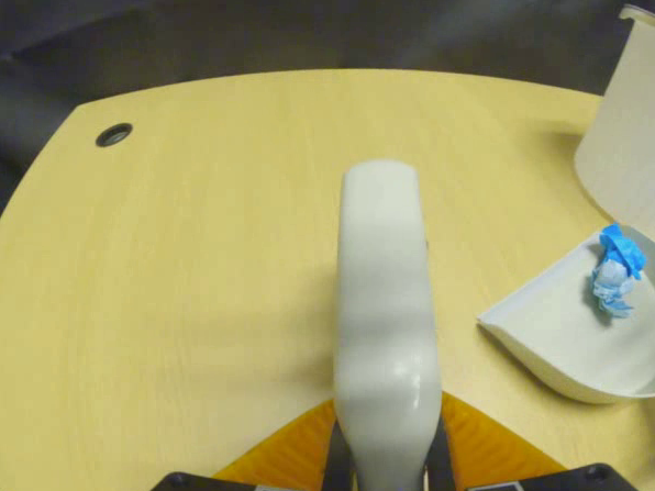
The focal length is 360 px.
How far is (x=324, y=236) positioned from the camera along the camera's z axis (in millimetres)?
312

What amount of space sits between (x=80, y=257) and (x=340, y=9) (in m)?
0.467

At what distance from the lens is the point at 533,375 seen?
8.47 inches

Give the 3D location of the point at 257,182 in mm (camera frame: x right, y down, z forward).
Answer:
(-74, -73, 357)

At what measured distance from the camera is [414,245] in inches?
5.22

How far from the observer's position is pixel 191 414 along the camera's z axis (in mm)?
221

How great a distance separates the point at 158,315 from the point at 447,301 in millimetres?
243

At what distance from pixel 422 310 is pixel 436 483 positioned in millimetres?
68

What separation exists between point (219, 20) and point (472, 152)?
400 mm

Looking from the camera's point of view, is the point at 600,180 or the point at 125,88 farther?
the point at 125,88

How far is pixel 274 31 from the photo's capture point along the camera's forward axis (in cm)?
40.7

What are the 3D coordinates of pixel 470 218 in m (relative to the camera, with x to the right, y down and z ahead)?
(0.141, -0.031, 0.325)

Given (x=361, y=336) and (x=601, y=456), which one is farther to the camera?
(x=601, y=456)

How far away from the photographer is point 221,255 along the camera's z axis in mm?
307

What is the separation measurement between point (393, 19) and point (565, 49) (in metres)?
0.303

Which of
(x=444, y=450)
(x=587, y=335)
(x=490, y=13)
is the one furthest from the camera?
(x=490, y=13)

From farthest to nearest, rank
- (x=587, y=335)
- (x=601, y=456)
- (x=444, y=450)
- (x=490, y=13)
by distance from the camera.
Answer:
(x=490, y=13)
(x=587, y=335)
(x=601, y=456)
(x=444, y=450)

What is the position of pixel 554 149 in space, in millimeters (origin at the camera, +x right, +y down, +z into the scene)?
(307, -151, 392)

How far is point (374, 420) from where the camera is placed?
101 mm

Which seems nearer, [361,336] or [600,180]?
[361,336]

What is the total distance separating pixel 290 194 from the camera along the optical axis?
1.131ft

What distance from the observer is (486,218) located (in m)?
0.323

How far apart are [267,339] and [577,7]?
0.648 metres
